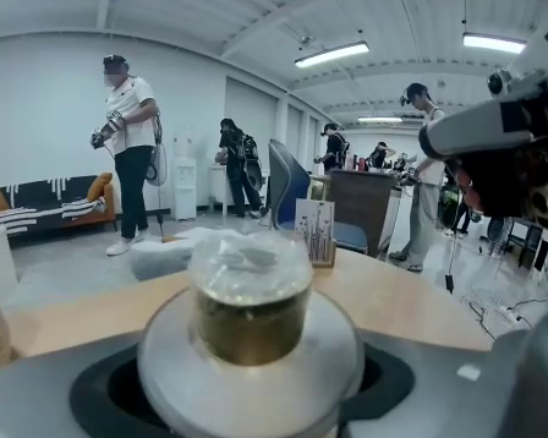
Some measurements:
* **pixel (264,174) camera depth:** 347.5 cm.
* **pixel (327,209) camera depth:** 42.8 cm.
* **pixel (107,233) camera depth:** 161.8 cm.
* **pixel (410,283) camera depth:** 37.6 cm.
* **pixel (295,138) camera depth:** 484.4 cm.
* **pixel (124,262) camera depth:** 112.4 cm.
